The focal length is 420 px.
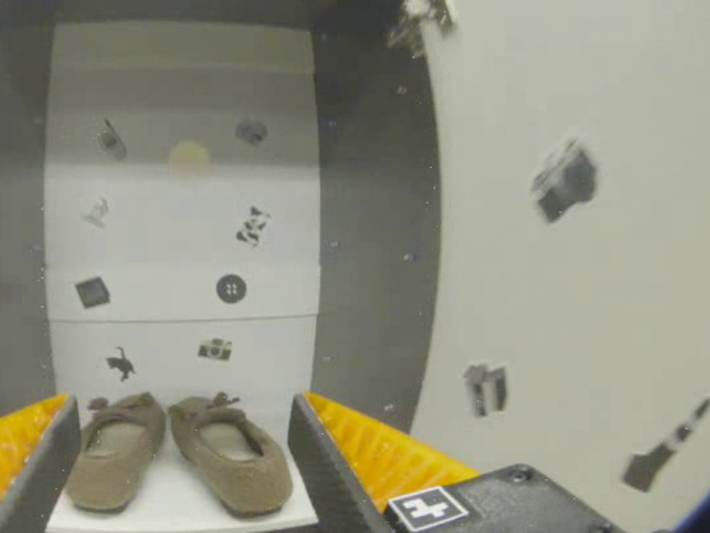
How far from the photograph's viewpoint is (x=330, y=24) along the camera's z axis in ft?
1.500

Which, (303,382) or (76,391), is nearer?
(76,391)

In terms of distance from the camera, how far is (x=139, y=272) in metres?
0.471

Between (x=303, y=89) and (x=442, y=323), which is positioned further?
(x=303, y=89)

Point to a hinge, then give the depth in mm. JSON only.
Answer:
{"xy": [425, 9], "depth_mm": 282}

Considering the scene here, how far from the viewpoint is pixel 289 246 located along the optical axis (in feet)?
1.820

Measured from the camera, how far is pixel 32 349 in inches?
13.76

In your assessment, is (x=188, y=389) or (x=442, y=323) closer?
(x=442, y=323)

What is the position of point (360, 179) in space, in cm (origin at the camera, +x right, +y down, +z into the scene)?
(0.9, -10.5, 45.1)

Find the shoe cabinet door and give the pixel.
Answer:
[616,192]

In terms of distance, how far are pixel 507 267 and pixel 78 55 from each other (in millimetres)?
561

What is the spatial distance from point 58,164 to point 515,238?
1.640 ft

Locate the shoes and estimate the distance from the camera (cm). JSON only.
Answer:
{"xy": [221, 471], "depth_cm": 31.2}

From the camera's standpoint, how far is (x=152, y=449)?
355 millimetres

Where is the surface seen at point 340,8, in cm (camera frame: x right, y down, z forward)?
(1.7, -34.4, 42.0)

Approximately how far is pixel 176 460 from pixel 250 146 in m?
0.453

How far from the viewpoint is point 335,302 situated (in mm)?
527

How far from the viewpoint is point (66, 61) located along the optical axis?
39.2 centimetres

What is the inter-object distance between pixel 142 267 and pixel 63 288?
0.351 feet

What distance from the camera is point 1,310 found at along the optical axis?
27.4 cm
